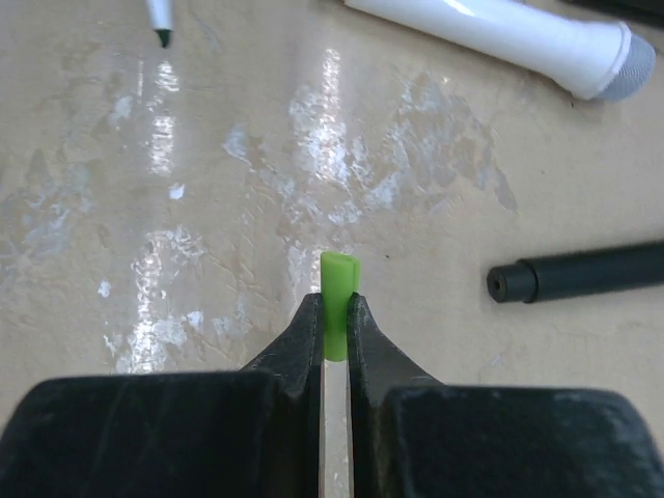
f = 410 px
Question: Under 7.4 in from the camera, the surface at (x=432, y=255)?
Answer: No

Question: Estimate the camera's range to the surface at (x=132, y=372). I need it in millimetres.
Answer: 235 mm

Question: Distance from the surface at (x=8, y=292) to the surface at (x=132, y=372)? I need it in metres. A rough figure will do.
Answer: 0.08 m

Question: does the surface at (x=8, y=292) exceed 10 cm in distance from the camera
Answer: Yes

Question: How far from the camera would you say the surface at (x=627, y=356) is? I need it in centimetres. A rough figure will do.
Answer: 30 cm

